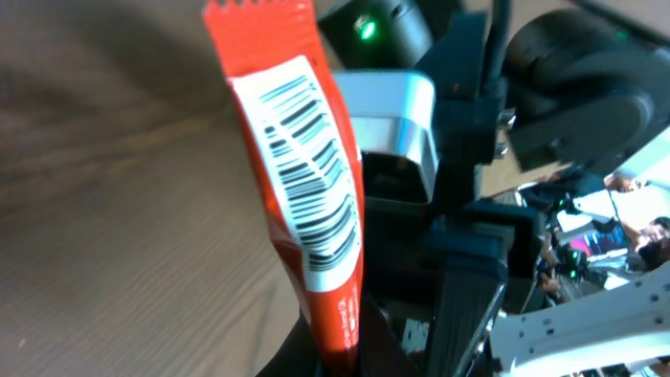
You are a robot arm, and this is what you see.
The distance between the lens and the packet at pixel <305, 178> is 0.05 metres.
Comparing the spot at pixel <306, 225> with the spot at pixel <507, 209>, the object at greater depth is the spot at pixel <507, 209>.
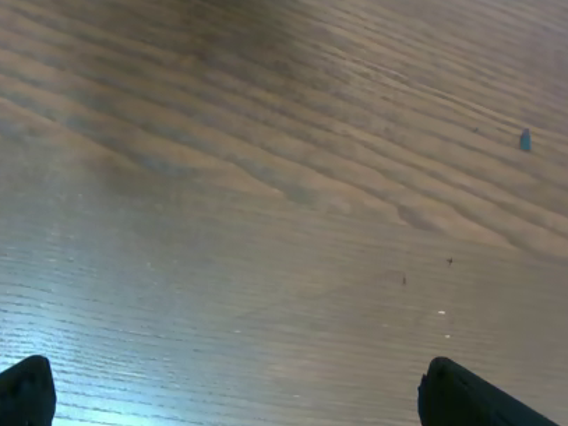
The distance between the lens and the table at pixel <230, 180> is 0.26 metres.
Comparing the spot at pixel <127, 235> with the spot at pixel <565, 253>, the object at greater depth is the spot at pixel <565, 253>.
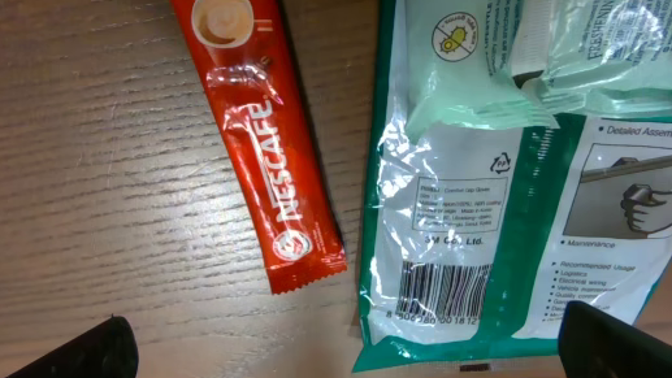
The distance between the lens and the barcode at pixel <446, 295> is 0.18 metres.
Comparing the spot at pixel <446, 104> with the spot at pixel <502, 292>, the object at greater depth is the spot at pixel <502, 292>.
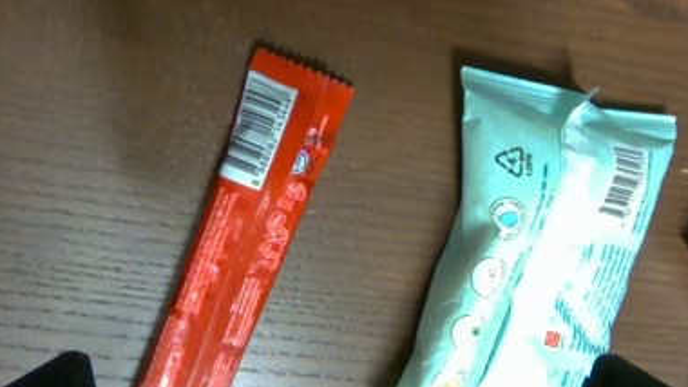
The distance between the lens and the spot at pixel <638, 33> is 0.21 metres.
